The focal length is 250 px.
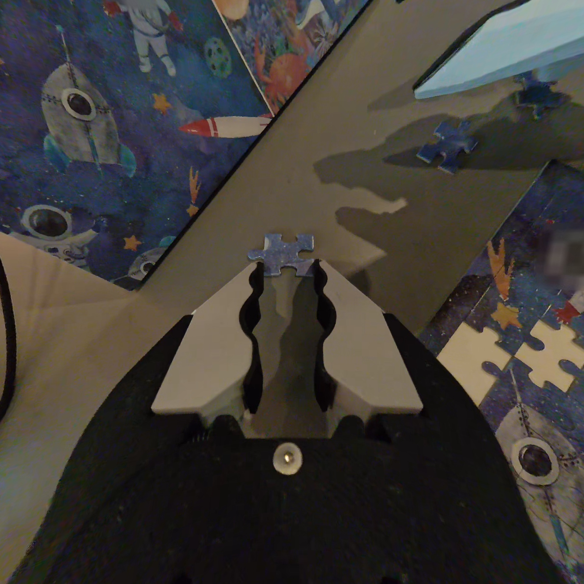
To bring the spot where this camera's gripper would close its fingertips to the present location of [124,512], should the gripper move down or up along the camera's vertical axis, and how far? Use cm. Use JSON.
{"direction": "down", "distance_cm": 5.3}

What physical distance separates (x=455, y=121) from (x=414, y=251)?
3.93 inches

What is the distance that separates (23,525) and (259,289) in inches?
7.17

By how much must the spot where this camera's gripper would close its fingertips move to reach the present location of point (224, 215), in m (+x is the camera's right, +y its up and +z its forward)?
(-0.045, 0.037, 0.011)

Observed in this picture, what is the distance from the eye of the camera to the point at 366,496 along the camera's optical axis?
1.77 inches

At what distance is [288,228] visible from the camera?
0.159m

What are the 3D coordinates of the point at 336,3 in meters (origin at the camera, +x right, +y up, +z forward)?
(0.031, 0.199, 0.169)

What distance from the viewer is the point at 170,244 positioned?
15.5 centimetres

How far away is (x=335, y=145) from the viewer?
169 mm

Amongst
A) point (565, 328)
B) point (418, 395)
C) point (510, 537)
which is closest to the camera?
point (510, 537)

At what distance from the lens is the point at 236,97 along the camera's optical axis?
15.0 cm

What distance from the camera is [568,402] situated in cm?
13.1

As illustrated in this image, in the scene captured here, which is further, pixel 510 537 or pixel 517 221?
pixel 517 221

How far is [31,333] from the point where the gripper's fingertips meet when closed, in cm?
16.9

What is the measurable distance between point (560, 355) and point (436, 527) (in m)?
0.155

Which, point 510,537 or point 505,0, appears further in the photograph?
point 505,0

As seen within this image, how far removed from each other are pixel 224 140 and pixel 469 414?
179 millimetres

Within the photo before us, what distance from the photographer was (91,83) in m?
0.107

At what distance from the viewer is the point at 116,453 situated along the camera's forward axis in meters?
0.054

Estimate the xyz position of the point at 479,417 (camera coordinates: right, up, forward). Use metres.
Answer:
(0.047, -0.032, 0.062)

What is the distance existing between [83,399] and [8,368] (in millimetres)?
47

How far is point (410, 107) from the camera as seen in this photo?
0.564 ft

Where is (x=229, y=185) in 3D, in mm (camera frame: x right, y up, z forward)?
(-43, 73, 168)

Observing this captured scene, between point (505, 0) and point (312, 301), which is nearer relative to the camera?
point (312, 301)

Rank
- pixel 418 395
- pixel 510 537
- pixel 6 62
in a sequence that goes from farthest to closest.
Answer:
pixel 6 62, pixel 418 395, pixel 510 537

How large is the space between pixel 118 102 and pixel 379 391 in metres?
0.164

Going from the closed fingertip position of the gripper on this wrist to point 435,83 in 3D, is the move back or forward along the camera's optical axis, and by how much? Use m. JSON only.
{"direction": "back", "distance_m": 0.053}
